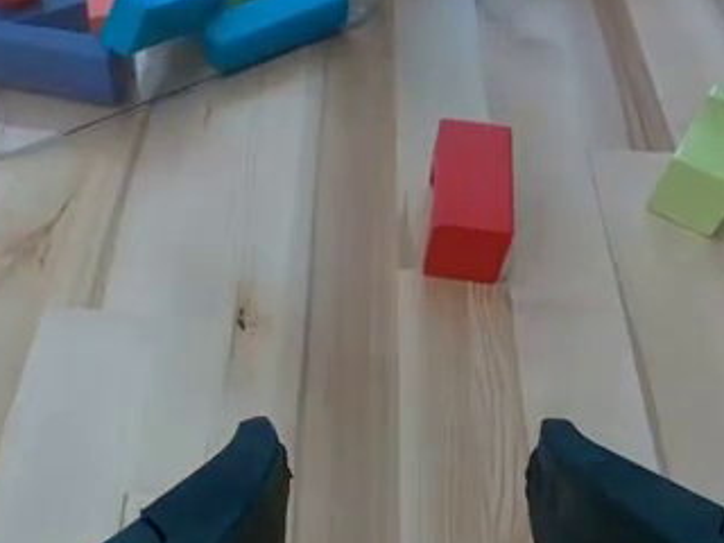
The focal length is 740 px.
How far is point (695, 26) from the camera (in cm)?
39.9
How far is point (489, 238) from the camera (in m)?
0.268
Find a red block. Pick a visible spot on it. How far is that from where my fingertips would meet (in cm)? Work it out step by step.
Where the fingertips would meet: pixel (404, 461), depth ≈ 11.0 cm
Red block: pixel (473, 213), depth ≈ 26.9 cm
Ahead = object depth - fingertip depth = 26.9 - 11.0 = 15.9 cm
Right of the fingertips ≈ 4.0 cm
Down from the fingertips ≈ -6.3 cm
Total distance = √(ahead² + right² + down²) = √(15.9² + 4.0² + (-6.3)²) = 17.6 cm
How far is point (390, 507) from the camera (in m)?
0.233
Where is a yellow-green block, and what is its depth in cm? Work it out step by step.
Location: (700, 188)
Opposite edges: (683, 224), (709, 166)
Span in pixels = √((709 - 683)² + (224 - 166)²) = 64 px
Actual span ≈ 2.6 cm
Distance = focal length · actual span / span in pixels = 740 · 2.6 / 64 = 30.1 cm
